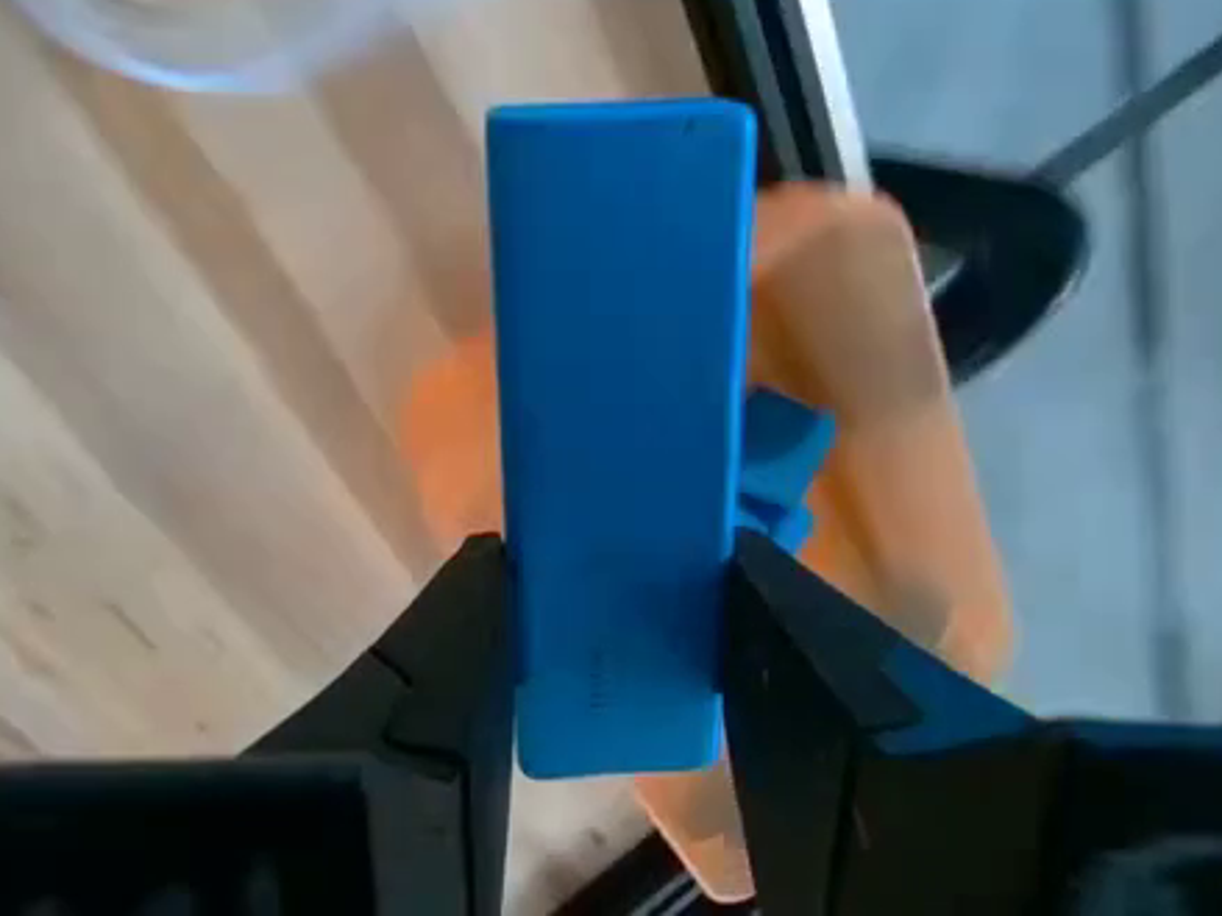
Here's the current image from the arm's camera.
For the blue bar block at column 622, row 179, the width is 0.023 metres.
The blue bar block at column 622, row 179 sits 0.077 metres from the camera.
